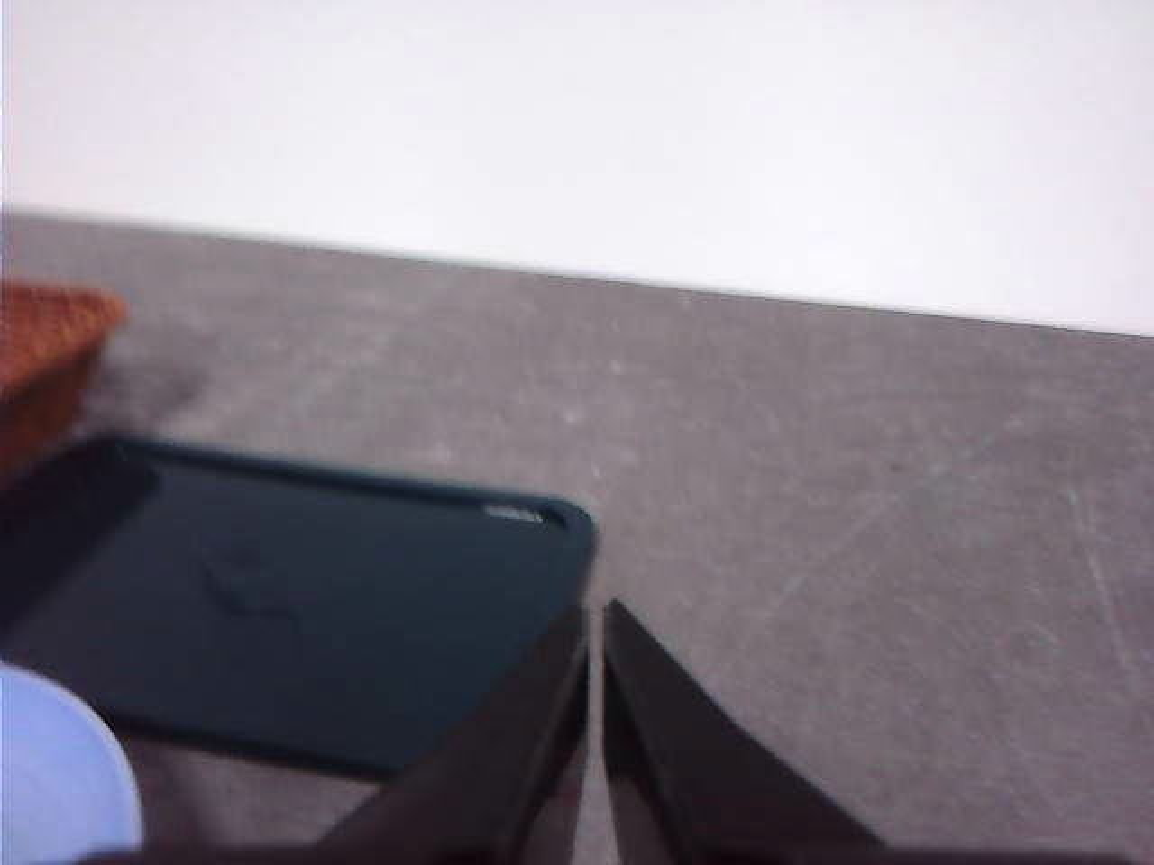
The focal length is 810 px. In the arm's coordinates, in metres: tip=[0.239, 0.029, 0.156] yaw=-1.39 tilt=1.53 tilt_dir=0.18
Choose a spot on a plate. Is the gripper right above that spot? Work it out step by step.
Plate: pixel (64, 766)
Going straight down, the gripper lands: below the picture
Error right in the picture ~ -0.157 m
Error up in the picture ~ 0.083 m
Picture right, in the arm's axes = (cos(yaw), sin(yaw)) = (cos(-1.39), sin(-1.39)) = (0.180, -0.984)
Picture up, in the arm's axes = (-sin(yaw), cos(yaw)) = (0.984, 0.180)
Move = error right * picture right + error up * picture up = -0.157 * (0.180, -0.984) + 0.083 * (0.984, 0.180) = (0.053, 0.169) m
New position = tip + move = (0.239, 0.029) + (0.053, 0.169) = (0.292, 0.198) m
Distance to move = sqrt(0.053**2 + 0.169**2) = 0.177 m
Lined up (within 0.02 m)? 0.177 >= 0.02, so no
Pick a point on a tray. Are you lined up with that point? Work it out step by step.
Tray: pixel (291, 604)
Going straight down, the gripper lands: below the picture
Error right in the picture ~ -0.119 m
Error up in the picture ~ 0.169 m
Picture right, in the arm's axes = (cos(yaw), sin(yaw)) = (cos(-1.39), sin(-1.39)) = (0.180, -0.984)
Picture up, in the arm's axes = (-sin(yaw), cos(yaw)) = (0.984, 0.180)
Move = error right * picture right + error up * picture up = -0.119 * (0.180, -0.984) + 0.169 * (0.984, 0.180) = (0.145, 0.148) m
New position = tip + move = (0.239, 0.029) + (0.145, 0.148) = (0.384, 0.177) m
Distance to move = sqrt(0.145**2 + 0.148**2) = 0.207 m
Lined up (within 0.02 m)? 0.207 >= 0.02, so no
